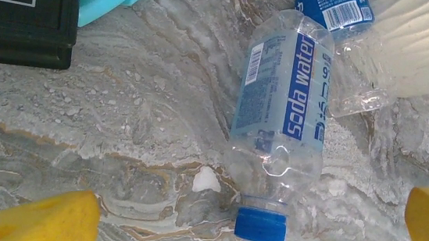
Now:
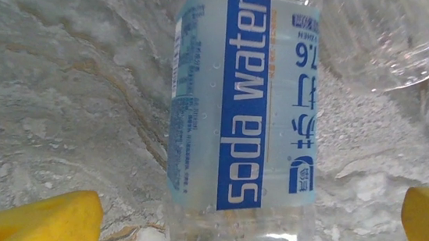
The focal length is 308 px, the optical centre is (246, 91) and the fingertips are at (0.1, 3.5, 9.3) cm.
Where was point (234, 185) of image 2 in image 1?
[291, 123]
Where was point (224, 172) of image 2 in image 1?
[287, 115]
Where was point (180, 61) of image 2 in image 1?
[262, 62]
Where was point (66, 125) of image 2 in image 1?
[175, 87]
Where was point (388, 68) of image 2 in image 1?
[361, 98]
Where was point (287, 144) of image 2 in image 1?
[315, 112]
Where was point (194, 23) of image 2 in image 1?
[278, 43]
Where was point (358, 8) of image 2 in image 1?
[348, 63]
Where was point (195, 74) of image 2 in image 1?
[277, 66]
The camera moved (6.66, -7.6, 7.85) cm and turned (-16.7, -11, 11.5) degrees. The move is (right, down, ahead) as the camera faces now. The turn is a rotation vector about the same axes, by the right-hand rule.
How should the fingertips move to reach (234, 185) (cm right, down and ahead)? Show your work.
Match in image 1: (291, 123)
Lens distortion: small
With the camera's turn undone = (291, 123) rotated by (16.7, 11, -11.5) degrees = (352, 15)
Disparity in y = 15 - 185 = -170 px
Pixels from centre = 15 - 91 = -76 px
Depth = (focal length * move down - pixels from centre * move ahead) / disparity = (308 * (-7.6) - (-76) * 7.85) / (-170) = (-2340.8 - (-596.6)) / (-170) = -1744.2 / (-170) = 10.3 cm
Right of the camera = (x - centre x) * depth / focal length = (234 - 246) * 10.3 / 308 = -0.4 cm
Down from the camera = (y - centre y) * depth / focal length = (185 - 91) * 10.3 / 308 = 3.1 cm
From the fingertips = (right, down, depth) - fingertips = (-0.4, 3.1, 10.3) - (0.1, 3.5, 9.3) = (-0.5, -0.4, 1.0) cm
If I closed now, would that point be between the fingertips? maybe
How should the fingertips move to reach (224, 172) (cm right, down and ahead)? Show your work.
Match in image 1: (287, 115)
Lens distortion: small
With the camera's turn undone = (287, 115) rotated by (16.7, 11, -11.5) degrees = (346, 8)
Disparity in y = 8 - 172 = -164 px
Pixels from centre = 8 - 91 = -83 px
Depth = (focal length * move down - pixels from centre * move ahead) / disparity = (308 * (-7.6) - (-83) * 7.85) / (-164) = (-2340.8 - (-651.55)) / (-164) = -1689.25 / (-164) = 10.3 cm
Right of the camera = (x - centre x) * depth / focal length = (224 - 246) * 10.3 / 308 = -0.7 cm
Down from the camera = (y - centre y) * depth / focal length = (172 - 91) * 10.3 / 308 = 2.7 cm
From the fingertips = (right, down, depth) - fingertips = (-0.7, 2.7, 10.3) - (0.1, 3.5, 9.3) = (-0.8, -0.8, 1.0) cm
If I closed now, would that point be between the fingertips? maybe
